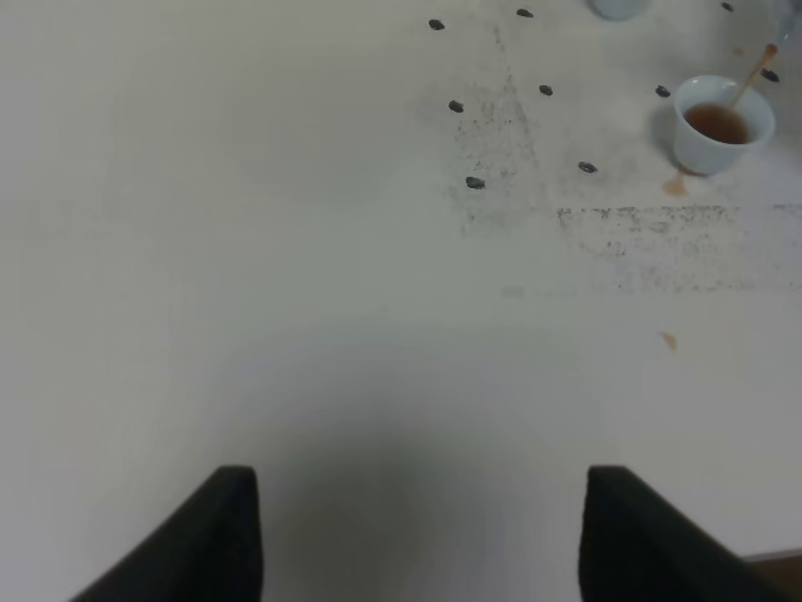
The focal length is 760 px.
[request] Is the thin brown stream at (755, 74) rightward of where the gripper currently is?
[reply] Yes
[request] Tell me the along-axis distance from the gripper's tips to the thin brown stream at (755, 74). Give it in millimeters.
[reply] 364 millimeters
